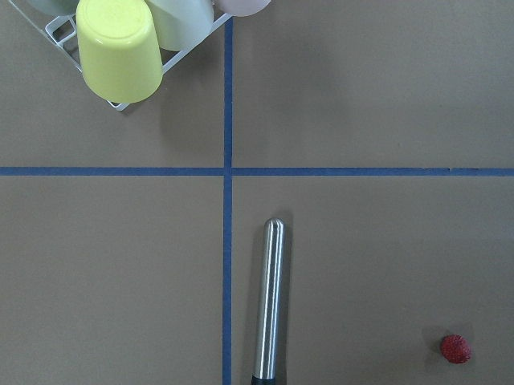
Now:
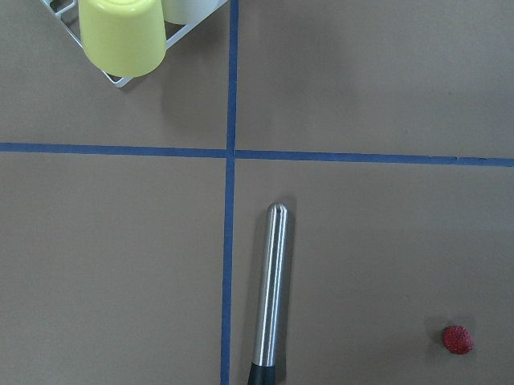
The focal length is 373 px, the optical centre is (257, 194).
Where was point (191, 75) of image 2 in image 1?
[188, 97]
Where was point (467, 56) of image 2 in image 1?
[457, 69]
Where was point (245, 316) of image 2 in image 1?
[245, 329]
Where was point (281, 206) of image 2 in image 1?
[278, 221]
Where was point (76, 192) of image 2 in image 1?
[80, 212]
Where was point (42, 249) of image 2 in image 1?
[48, 268]
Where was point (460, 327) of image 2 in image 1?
[458, 336]
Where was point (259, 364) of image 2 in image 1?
[260, 377]
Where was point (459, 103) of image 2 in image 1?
[450, 115]
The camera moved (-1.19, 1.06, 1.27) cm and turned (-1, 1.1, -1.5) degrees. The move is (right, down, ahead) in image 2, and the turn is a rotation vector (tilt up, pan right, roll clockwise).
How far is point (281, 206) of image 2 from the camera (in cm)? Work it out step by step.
Match in image 1: (278, 221)
Lens distortion: small
Without the rotation = (278, 221) rotated by (1, -1.1, 1.5) degrees = (270, 215)
Parallax in x = 270 − 281 = -11 px
Pixels from centre = 270 − 257 = 13 px
Depth = (focal length × move right − pixels from centre × move ahead) / parallax = (373 × (-1.19) − 13 × 1.27) / (-11) = (-443.87 − 16.51) / (-11) = -460.38 / (-11) = 41.9 cm
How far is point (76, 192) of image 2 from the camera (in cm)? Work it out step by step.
Match in image 1: (80, 212)
Lens distortion: small
Without the rotation = (80, 212) rotated by (1, -1.1, 1.5) degrees = (71, 201)
Parallax in y = 201 − 192 = 9 px, too small to triangulate
Depth by eye ≈ 41.5 cm
